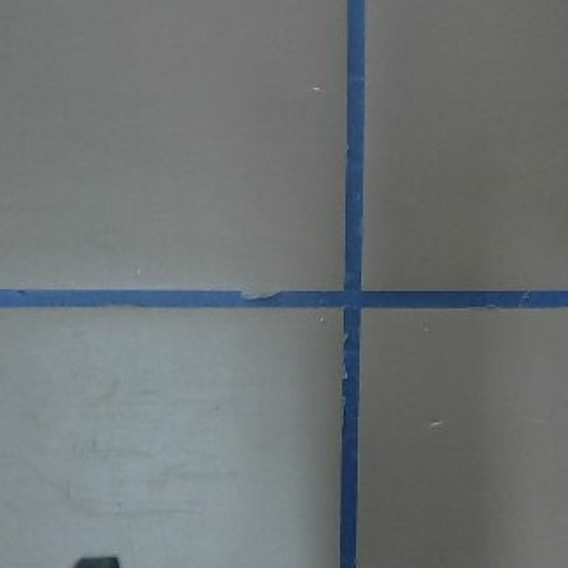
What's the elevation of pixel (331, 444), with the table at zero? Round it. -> approximately 0 inches
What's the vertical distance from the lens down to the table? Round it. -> approximately 19 inches
